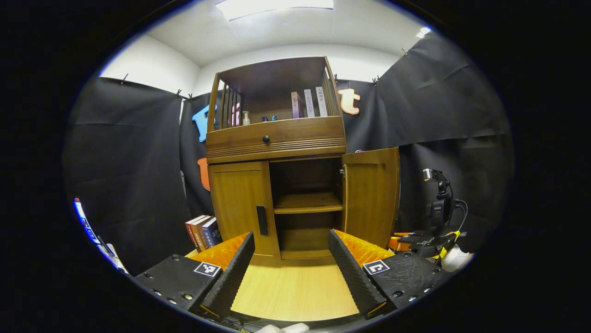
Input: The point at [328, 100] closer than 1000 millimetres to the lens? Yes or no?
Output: yes
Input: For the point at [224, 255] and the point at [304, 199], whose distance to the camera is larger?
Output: the point at [304, 199]
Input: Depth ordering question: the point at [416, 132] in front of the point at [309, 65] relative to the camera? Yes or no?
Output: no
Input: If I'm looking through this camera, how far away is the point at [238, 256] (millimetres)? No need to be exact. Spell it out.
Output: ninety-three millimetres
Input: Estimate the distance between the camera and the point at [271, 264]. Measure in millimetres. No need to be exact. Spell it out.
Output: six hundred forty-three millimetres
